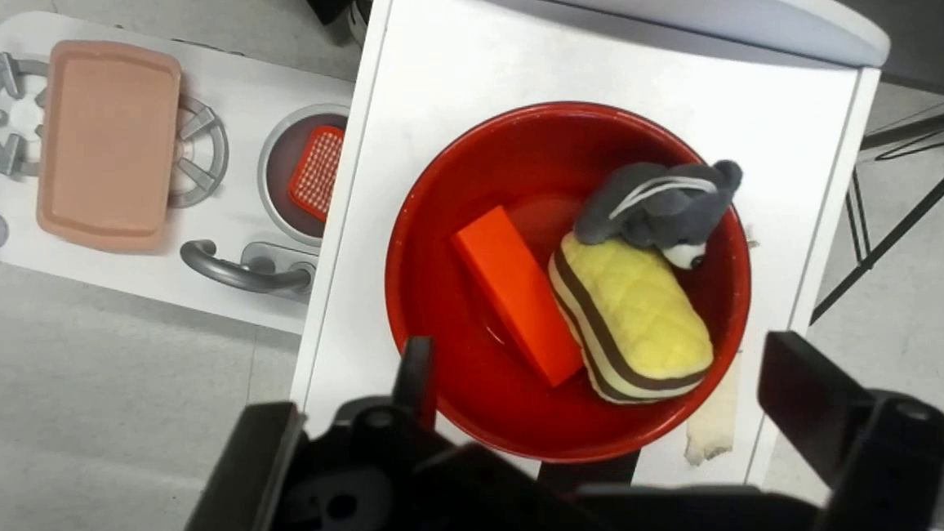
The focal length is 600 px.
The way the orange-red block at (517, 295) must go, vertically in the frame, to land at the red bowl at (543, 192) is up.
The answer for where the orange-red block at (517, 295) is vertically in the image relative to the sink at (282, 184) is down.
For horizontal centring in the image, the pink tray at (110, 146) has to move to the right.
